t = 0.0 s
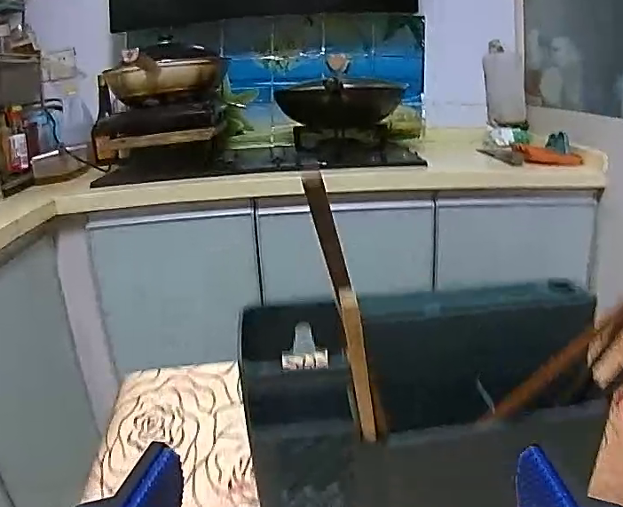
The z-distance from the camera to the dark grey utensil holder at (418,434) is 0.266 metres.
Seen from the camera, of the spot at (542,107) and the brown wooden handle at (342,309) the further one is the spot at (542,107).
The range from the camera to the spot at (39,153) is 1.367 metres.
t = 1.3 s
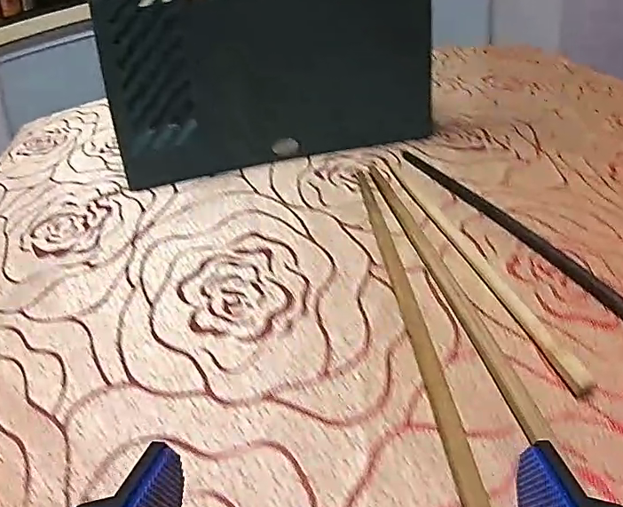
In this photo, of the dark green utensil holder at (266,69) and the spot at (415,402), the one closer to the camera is the spot at (415,402).
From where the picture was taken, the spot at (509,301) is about 0.206 metres away.
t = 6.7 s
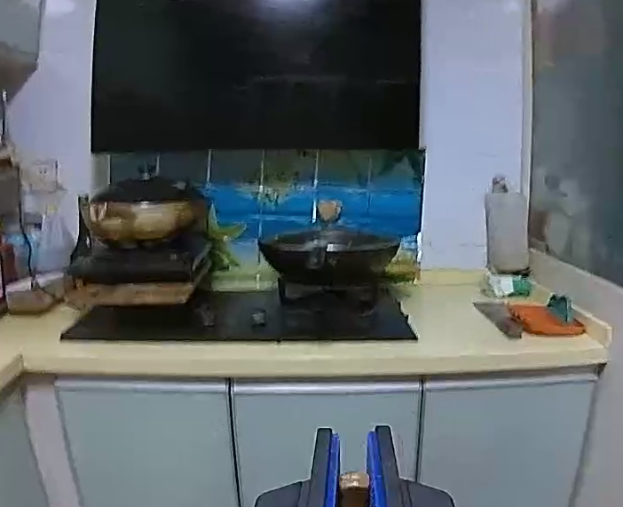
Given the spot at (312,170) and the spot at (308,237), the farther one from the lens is the spot at (312,170).
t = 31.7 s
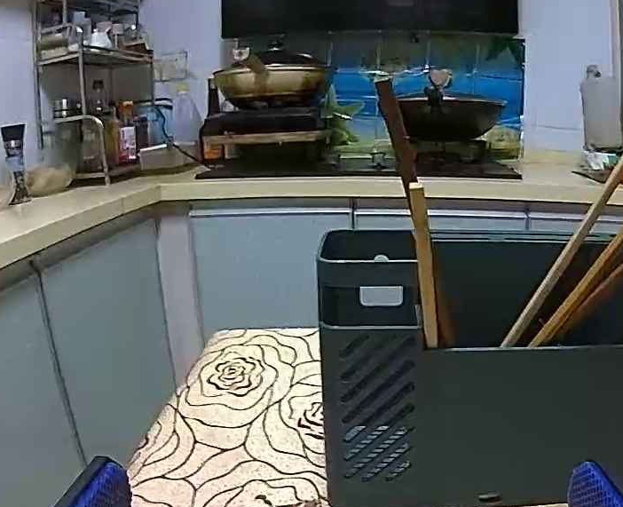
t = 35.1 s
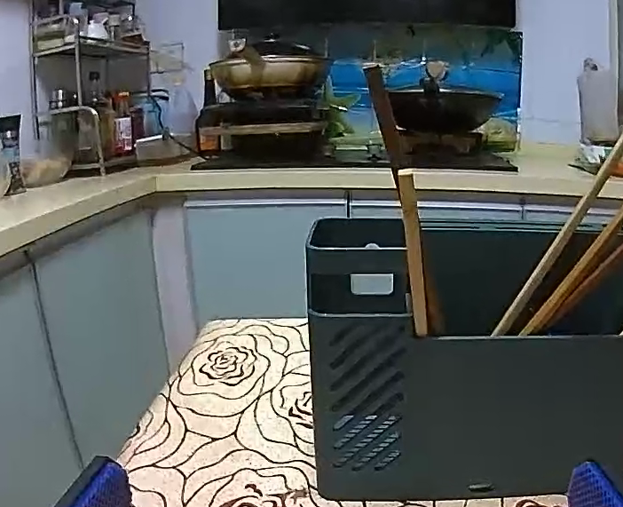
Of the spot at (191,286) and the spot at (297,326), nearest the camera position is the spot at (297,326).
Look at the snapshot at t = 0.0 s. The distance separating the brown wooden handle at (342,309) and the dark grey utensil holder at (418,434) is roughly 0.099 metres.
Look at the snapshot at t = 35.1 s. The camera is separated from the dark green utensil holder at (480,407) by 0.292 metres.
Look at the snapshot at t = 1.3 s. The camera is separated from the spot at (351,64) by 0.330 metres.
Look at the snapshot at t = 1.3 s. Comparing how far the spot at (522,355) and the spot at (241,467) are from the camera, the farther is the spot at (522,355).
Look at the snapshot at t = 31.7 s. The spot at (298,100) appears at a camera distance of 1.335 metres.
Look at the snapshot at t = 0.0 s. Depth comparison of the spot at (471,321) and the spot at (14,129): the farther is the spot at (14,129).
